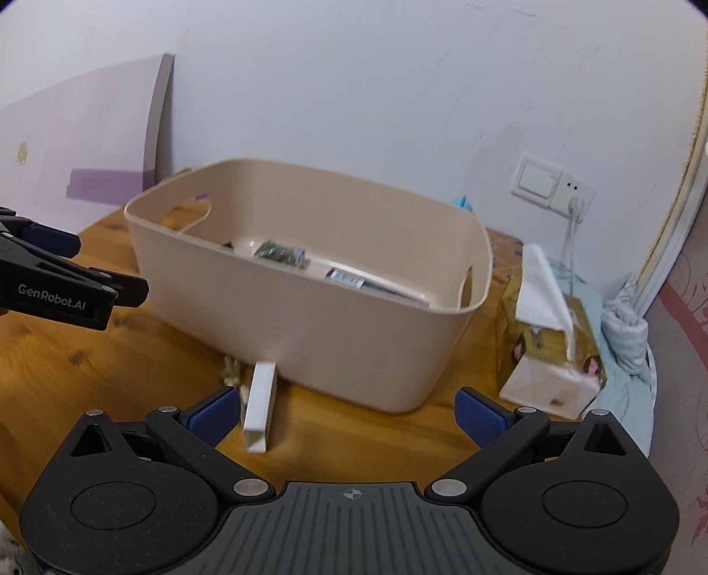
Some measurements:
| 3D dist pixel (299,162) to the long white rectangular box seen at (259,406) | 57.3 cm |
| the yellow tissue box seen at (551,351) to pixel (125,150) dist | 89.0 cm |
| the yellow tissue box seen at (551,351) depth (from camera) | 25.0 cm |
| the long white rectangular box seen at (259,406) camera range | 20.6 cm |
